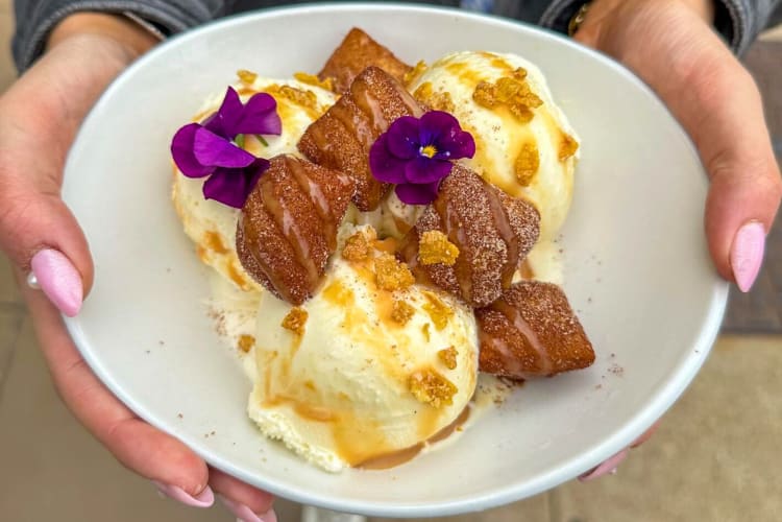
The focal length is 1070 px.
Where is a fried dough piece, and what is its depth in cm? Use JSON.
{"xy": [292, 226], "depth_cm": 33.6}
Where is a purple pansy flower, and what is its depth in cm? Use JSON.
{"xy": [223, 147], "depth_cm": 37.0}
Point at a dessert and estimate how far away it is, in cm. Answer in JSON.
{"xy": [382, 242], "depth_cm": 36.8}
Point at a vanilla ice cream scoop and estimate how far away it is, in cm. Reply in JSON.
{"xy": [363, 361], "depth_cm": 33.9}
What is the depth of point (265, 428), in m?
0.35
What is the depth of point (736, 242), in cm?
34.0
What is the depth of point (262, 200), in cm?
34.1
